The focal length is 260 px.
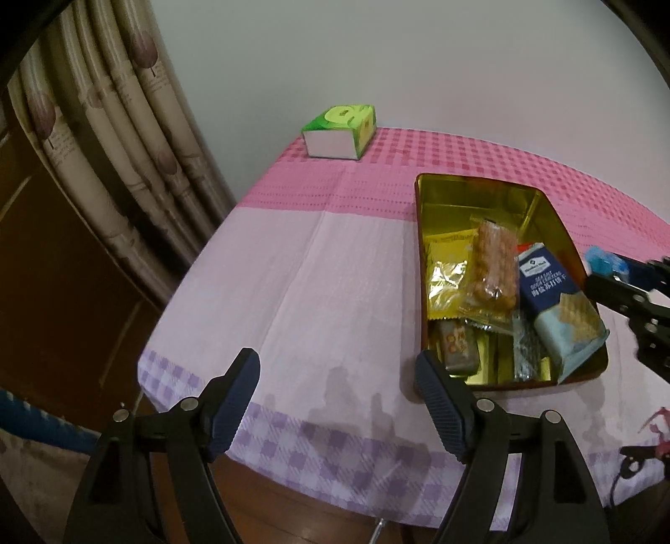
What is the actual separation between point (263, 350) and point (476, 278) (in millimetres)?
191

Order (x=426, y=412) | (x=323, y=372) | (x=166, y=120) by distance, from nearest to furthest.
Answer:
(x=426, y=412)
(x=323, y=372)
(x=166, y=120)

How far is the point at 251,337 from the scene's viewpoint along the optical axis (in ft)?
0.77

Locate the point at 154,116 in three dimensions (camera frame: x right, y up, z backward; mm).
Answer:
(-502, 462, -465)

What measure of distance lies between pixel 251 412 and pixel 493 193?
1.160 feet

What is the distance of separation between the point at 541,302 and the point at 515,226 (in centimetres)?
16.0

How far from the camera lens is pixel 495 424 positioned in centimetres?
5.7

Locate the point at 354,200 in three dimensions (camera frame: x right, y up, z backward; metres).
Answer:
(0.026, 0.110, -0.331)

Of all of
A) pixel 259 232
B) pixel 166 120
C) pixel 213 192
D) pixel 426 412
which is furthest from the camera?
pixel 213 192

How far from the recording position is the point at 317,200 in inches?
13.52

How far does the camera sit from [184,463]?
45mm

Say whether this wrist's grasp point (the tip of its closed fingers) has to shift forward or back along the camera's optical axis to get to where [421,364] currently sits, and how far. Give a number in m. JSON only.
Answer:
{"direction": "back", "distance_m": 0.031}

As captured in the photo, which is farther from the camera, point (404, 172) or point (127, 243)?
point (127, 243)

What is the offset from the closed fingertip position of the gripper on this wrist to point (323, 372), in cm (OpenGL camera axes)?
(-1.0, -4.0, -7.6)

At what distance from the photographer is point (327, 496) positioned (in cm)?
14.2

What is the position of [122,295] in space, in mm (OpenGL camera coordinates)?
(-608, -36, -548)

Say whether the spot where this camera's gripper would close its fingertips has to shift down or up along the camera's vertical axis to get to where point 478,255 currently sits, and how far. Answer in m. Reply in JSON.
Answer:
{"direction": "up", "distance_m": 0.056}

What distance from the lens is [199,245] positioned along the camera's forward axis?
0.76 metres

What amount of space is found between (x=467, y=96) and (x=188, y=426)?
1.887 ft

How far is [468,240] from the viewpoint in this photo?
20.9 centimetres

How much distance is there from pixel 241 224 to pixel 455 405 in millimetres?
342

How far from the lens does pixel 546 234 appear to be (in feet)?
0.77

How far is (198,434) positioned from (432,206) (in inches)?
12.66

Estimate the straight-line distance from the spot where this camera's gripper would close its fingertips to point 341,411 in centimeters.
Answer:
8.5

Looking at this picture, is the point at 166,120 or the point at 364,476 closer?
the point at 364,476

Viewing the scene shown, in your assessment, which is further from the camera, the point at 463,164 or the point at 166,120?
the point at 166,120

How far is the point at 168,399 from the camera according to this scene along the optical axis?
203 millimetres
